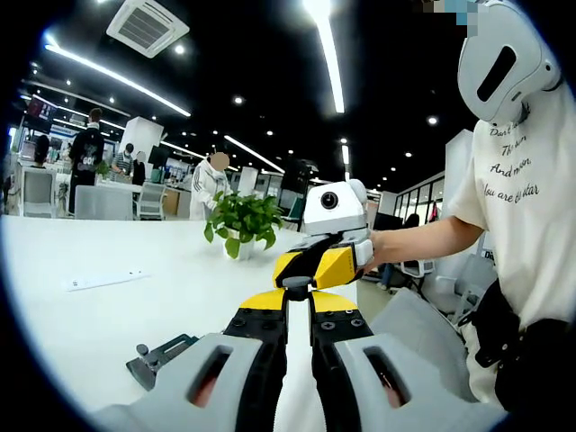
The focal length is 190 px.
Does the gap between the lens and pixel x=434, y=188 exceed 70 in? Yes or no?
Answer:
Yes.
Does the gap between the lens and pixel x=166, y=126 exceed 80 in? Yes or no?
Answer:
Yes.
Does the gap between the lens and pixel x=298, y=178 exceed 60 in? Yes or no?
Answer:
Yes.
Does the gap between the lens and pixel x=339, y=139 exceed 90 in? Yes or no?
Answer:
Yes.
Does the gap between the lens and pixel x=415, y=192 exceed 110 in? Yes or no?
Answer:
Yes.
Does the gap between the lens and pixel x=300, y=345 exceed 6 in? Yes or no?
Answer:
Yes.
